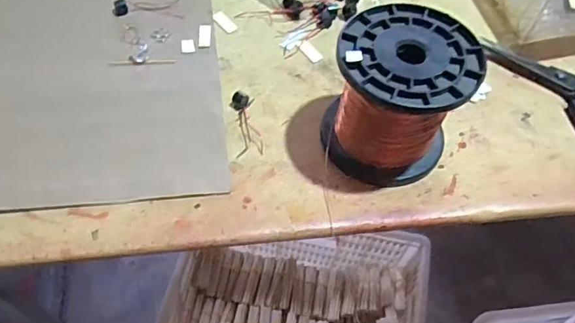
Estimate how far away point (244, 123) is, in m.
0.390
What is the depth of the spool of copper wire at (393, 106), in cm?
36.2
